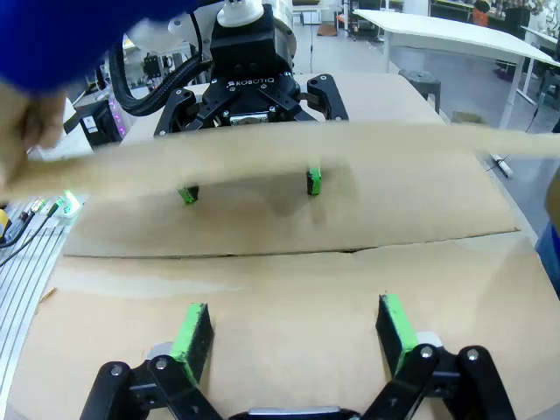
The camera is separated from the point at 150,266 by 32 centimeters.
Of the point at 367,49 and the point at 545,332, nearest the camera position is the point at 545,332.
The point at 205,261 appears at a camera distance of 32 centimeters.
Of the point at 338,62 and the point at 221,40, nearest the camera position is the point at 221,40.
The point at 367,57 has a depth from the camera of 309 centimeters.
The vector from the point at 150,266 to the point at 367,49 has a length of 383 centimeters.
